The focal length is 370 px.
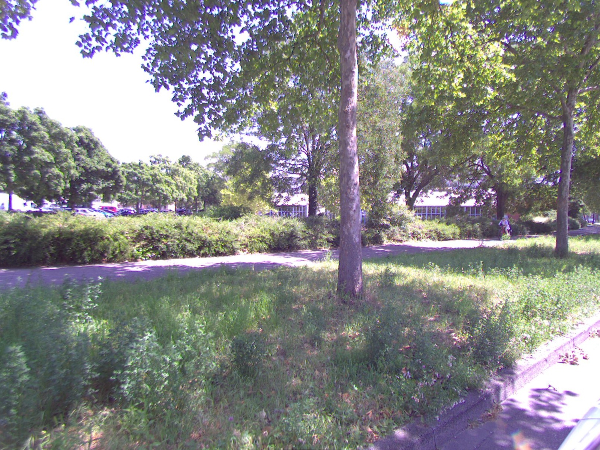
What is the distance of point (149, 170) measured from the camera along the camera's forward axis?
180ft

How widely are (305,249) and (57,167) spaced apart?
30.4m

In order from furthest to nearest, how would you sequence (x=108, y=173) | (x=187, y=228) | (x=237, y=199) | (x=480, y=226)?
(x=237, y=199)
(x=108, y=173)
(x=480, y=226)
(x=187, y=228)

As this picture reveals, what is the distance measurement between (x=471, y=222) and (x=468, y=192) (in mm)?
15758

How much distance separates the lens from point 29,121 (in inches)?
1093

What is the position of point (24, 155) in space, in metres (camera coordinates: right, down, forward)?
(-20.52, -5.02, 28.10)

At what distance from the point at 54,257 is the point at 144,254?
222 cm

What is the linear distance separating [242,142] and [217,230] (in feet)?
35.9

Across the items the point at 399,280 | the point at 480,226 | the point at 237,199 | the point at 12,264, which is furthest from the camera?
the point at 237,199

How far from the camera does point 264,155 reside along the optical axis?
18.4 metres

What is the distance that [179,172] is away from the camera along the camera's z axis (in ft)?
211

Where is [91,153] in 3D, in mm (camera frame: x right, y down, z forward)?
(-20720, -6863, 37355)

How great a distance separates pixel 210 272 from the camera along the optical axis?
8.10 m

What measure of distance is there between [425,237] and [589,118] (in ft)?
30.2

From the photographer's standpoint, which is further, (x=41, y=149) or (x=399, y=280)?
(x=41, y=149)

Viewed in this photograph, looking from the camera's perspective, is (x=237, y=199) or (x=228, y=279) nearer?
(x=228, y=279)

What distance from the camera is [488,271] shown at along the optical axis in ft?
28.3

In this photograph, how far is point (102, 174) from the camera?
4252cm

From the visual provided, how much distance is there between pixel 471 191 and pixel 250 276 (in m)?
41.4

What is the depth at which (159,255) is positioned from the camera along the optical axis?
37.2 feet

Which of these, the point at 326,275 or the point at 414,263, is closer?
the point at 326,275

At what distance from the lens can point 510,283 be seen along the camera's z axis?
7211 mm

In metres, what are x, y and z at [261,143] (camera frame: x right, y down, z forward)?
(-2.30, -4.71, 22.41)
